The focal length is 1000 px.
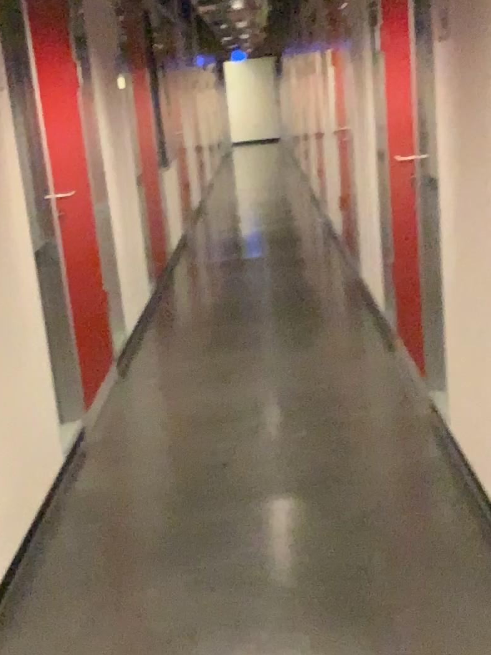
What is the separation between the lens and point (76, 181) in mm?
4657

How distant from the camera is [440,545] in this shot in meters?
3.04

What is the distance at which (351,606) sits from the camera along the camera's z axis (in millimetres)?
2740

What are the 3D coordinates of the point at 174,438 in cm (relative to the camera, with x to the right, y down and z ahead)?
(-30, 47, 421)

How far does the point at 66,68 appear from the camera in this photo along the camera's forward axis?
181 inches

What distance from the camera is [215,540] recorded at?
127 inches

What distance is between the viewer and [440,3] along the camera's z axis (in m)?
3.24

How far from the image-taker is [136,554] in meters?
3.19

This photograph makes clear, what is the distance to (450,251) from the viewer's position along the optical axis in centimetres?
349

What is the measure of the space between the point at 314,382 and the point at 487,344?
1.88 metres

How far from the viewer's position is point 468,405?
3348 mm

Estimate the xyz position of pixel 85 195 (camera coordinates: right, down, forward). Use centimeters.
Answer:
(-77, -64, 481)

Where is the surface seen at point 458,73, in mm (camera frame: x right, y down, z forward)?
(638, -759, 3062)
